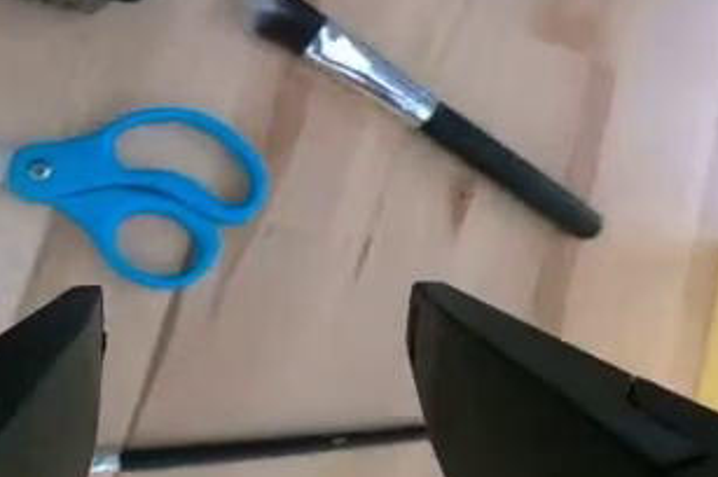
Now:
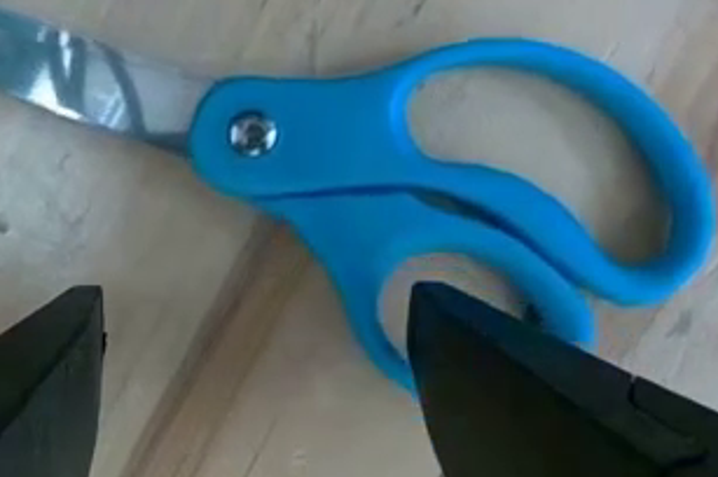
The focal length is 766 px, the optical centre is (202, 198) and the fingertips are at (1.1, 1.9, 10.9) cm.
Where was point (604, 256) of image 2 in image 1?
[219, 203]
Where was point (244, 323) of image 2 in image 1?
[51, 263]
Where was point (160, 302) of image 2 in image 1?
[7, 259]
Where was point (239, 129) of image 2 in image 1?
[32, 169]
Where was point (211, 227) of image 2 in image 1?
[27, 219]
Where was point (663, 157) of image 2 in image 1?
[242, 152]
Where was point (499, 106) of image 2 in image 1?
[160, 139]
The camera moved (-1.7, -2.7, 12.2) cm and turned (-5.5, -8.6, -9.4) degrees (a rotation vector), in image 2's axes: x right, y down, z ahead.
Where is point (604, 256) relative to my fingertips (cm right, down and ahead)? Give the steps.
In image 1: (219, 203)
Lens distortion: small
With the camera's turn undone = (219, 203) rotated by (5.5, 8.6, 9.4) degrees = (340, 141)
Disparity in x = 340 - 604 = -264 px
Pixels from centre = 340 - 202 = 138 px
Depth = (focal length * move right - pixels from centre * move ahead) / disparity = (766 * (-1.7) - 138 * 12.2) / (-264) = (-1302.2 - 1683.6) / (-264) = -2985.8 / (-264) = 11.3 cm
Right of the camera = (x - centre x) * depth / focal length = (604 - 202) * 11.3 / 766 = 5.9 cm
Down from the camera = (y - centre y) * depth / focal length = (256 - 198) * 11.3 / 766 = 0.9 cm
Offset = (right, down, depth) - fingertips = (5.9, 0.9, 11.3) - (1.1, 1.9, 10.9) = (4.8, -1.0, 0.4) cm
If I closed now, would that point be between the fingertips? maybe
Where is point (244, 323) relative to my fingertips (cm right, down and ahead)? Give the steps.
In image 1: (51, 263)
Lens distortion: small
With the camera's turn undone = (51, 263) rotated by (5.5, 8.6, 9.4) degrees = (165, 173)
Disparity in y = 173 - 323 = -150 px
Pixels from centre = 173 - 198 = -25 px
Depth = (focal length * move down - pixels from centre * move ahead) / disparity = (766 * (-2.7) - (-25) * 12.2) / (-150) = (-2068.2 - (-305)) / (-150) = -1763.2 / (-150) = 11.8 cm
Right of the camera = (x - centre x) * depth / focal length = (244 - 202) * 11.8 / 766 = 0.6 cm
Down from the camera = (y - centre y) * depth / focal length = (323 - 198) * 11.8 / 766 = 1.9 cm
Offset = (right, down, depth) - fingertips = (0.6, 1.9, 11.8) - (1.1, 1.9, 10.9) = (-0.5, 0.0, 0.9) cm
If I closed now, would that point be between the fingertips? maybe
